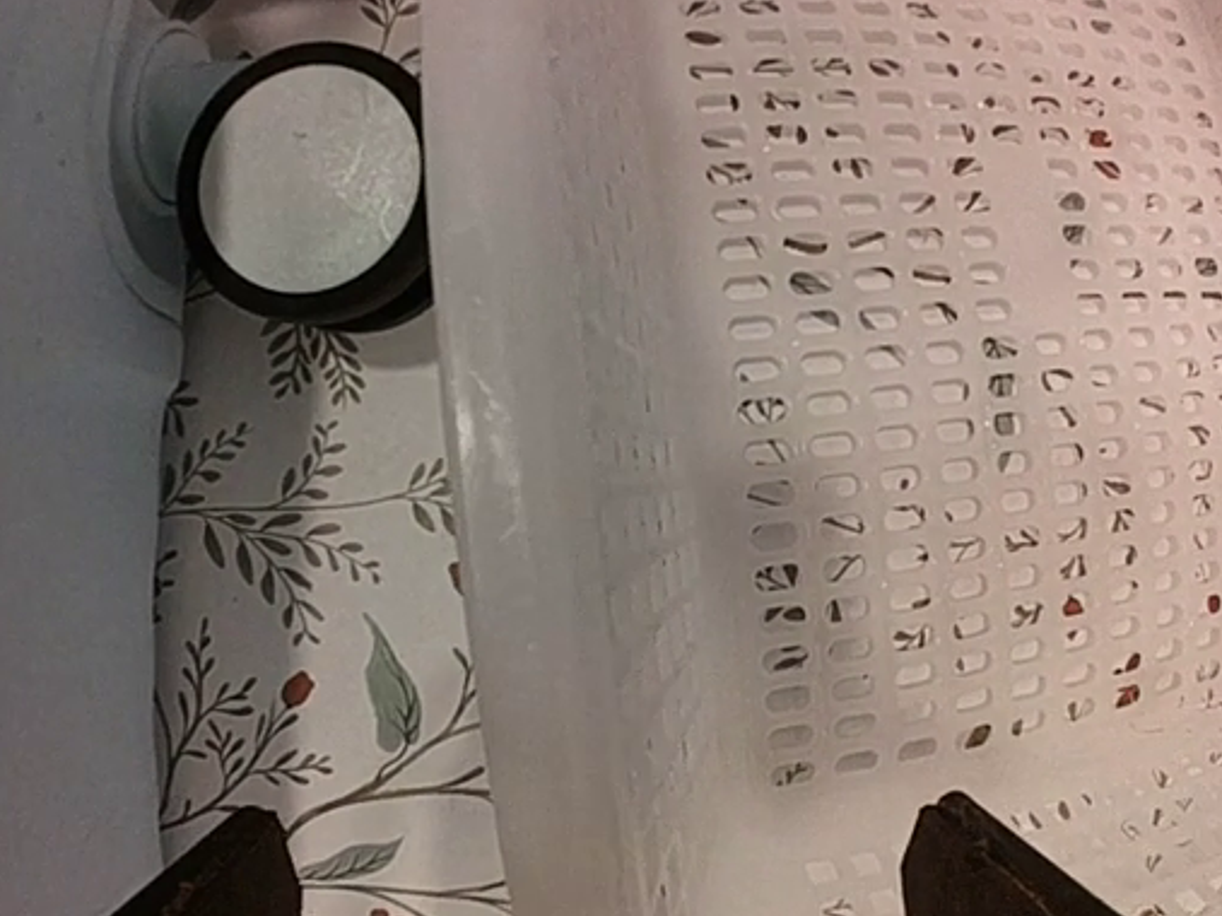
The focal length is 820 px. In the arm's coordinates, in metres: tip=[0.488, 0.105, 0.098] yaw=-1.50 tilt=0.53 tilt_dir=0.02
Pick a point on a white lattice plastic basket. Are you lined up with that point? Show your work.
White lattice plastic basket: at (893, 208)
Where the gripper would land: (601, 854)
Gap right in the image ~ 0.078 m
Gap up in the image ~ 0.116 m
Image right, in the arm's axes = (cos(yaw), sin(yaw)) = (cos(-1.50), sin(-1.50)) = (0.071, -0.997)
Image up, in the arm's axes = (-sin(yaw), cos(yaw)) = (0.997, 0.071)
Move = gap right * image right + gap up * image up = 0.078 * (0.071, -0.997) + 0.116 * (0.997, 0.071) = (0.121, -0.070) m
Goal = tip + move = (0.488, 0.105) + (0.121, -0.070) = (0.609, 0.035) m
Length of the move = sqrt(0.121**2 + (-0.070)**2) = 0.140 m
Lined up (within 0.02 m)? 0.140 >= 0.02, so no
